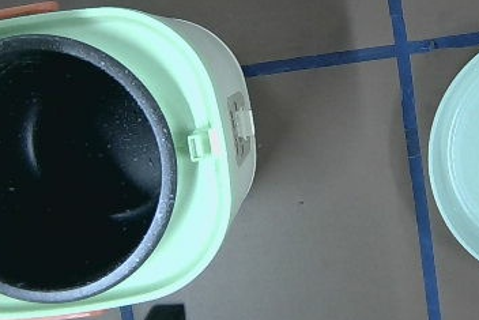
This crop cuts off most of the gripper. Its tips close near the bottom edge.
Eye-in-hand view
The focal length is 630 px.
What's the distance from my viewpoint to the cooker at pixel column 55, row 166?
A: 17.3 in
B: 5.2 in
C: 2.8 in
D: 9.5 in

A

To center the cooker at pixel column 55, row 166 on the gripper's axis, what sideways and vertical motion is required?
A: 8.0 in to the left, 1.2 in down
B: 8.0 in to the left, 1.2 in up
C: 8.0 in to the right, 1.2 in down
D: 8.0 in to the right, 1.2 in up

A

